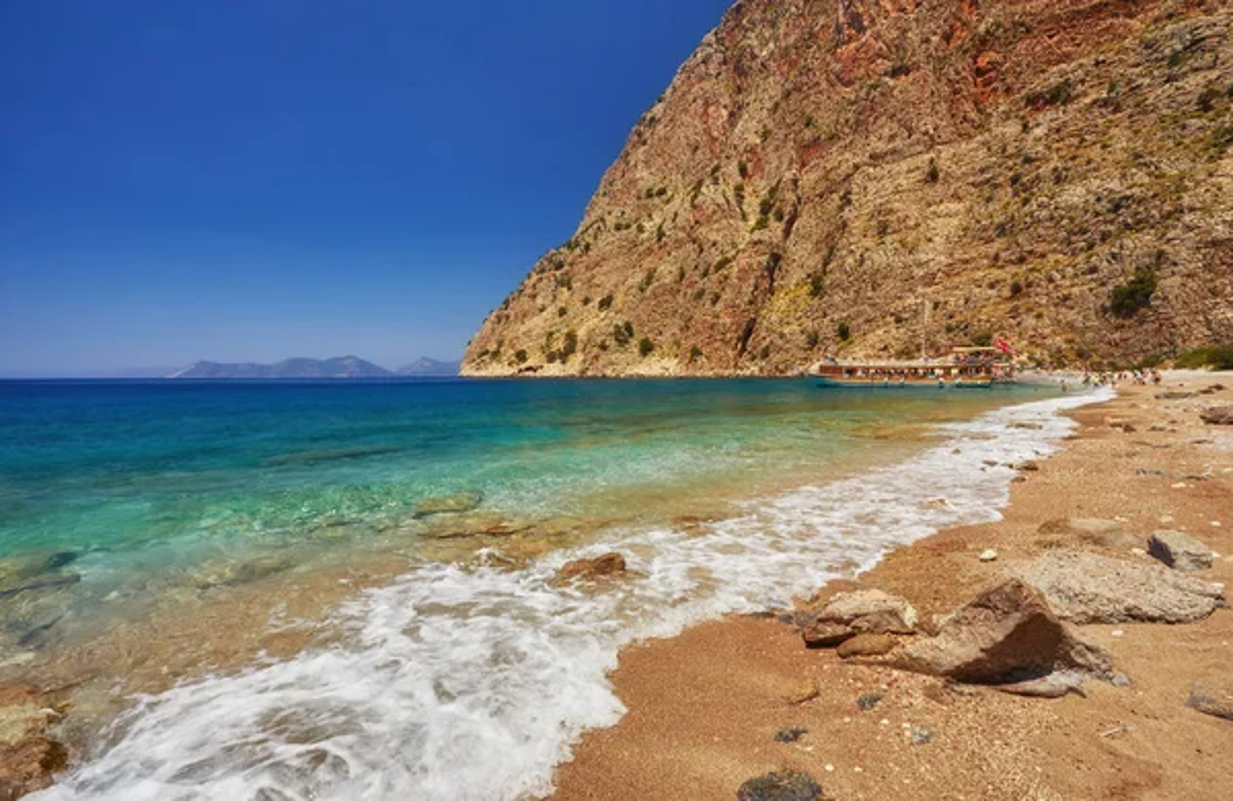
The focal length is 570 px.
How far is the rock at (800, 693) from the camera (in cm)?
583.2
